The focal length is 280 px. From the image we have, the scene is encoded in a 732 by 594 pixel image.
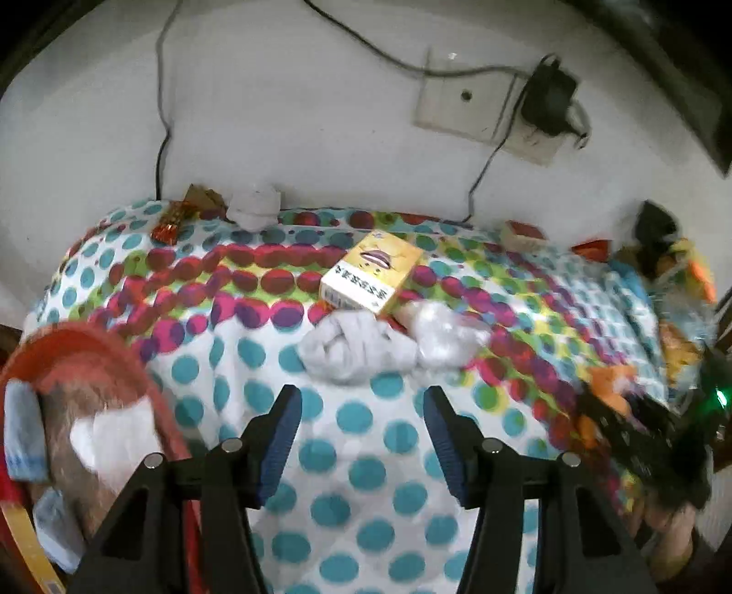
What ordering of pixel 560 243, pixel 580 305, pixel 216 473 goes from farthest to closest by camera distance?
pixel 560 243
pixel 580 305
pixel 216 473

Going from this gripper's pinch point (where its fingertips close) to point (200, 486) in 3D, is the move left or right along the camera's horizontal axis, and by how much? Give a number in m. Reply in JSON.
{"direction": "left", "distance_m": 0.047}

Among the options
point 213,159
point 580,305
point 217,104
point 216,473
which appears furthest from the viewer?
point 580,305

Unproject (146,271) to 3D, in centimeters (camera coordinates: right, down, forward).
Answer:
(-22.0, -4.4, 22.5)

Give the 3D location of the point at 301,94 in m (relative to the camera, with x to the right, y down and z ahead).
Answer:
(-0.056, -0.208, 0.201)

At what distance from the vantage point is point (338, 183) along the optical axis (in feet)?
0.953

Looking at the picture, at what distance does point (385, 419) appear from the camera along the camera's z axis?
7.43 inches

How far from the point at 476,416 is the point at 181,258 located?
31.3 cm

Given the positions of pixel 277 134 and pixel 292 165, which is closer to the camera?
pixel 277 134

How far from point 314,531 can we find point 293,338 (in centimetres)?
14.4

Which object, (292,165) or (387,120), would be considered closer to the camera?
(387,120)

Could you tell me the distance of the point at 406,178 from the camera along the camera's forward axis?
286 mm

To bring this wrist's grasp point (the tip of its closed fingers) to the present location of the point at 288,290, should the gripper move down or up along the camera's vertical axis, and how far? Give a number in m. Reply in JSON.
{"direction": "up", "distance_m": 0.056}

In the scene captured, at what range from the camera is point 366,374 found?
0.616 feet

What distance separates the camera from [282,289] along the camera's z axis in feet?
0.793

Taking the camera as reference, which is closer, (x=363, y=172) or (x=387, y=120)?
(x=387, y=120)

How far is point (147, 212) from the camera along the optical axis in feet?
0.822

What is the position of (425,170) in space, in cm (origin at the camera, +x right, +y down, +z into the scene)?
(7.0, -15.9, 27.5)

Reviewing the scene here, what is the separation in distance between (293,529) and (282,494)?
2.5cm

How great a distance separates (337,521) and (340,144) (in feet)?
1.068

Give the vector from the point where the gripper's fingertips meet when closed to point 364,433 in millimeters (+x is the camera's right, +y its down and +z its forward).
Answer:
(3, 47, 51)

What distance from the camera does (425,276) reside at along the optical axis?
0.894ft

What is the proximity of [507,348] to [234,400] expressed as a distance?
0.232m

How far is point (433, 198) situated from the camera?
0.307 meters

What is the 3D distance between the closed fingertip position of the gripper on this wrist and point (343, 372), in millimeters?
52

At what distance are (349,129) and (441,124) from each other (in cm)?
9.3

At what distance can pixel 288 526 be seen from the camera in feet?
0.449
